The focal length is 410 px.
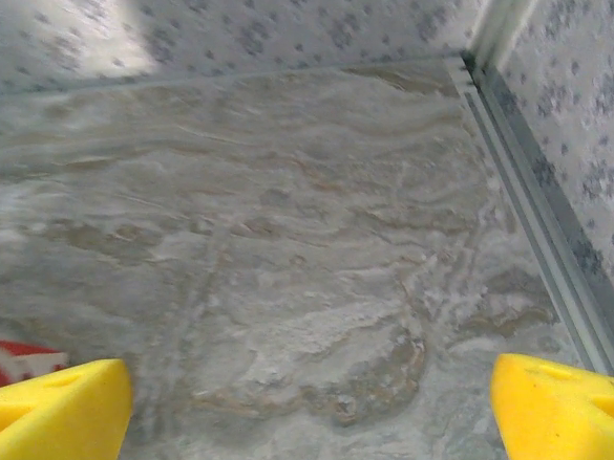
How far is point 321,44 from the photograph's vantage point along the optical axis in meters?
0.53

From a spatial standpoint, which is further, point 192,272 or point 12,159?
point 12,159

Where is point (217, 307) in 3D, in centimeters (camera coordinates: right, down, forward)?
(-8.2, 7.1, 37.8)

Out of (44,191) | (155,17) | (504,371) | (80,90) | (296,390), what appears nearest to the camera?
(504,371)

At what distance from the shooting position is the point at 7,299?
0.38 m

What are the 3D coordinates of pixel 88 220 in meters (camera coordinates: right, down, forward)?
(-0.225, -0.010, 0.419)

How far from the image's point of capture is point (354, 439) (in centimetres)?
32.8

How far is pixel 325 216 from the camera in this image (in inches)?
16.73

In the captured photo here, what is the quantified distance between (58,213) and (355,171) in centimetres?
31.7

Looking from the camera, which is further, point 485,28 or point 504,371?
point 485,28

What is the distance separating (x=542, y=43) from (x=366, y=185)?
0.27 metres

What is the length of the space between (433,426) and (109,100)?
501 mm

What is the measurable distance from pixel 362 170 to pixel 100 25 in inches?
13.63

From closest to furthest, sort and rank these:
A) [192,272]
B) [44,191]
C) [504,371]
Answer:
[504,371], [192,272], [44,191]

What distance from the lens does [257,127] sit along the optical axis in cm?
48.1

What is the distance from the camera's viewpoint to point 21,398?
7.3cm

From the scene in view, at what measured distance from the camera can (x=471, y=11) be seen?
0.51 m

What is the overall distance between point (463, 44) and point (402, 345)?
1.409ft

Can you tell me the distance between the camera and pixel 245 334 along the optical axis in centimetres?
36.6

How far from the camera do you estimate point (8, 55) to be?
1.580ft

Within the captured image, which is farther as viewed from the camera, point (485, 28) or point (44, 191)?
point (485, 28)

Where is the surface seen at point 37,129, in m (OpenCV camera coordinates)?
(-0.318, -0.119, 0.477)

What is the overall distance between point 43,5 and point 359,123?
1.220 ft
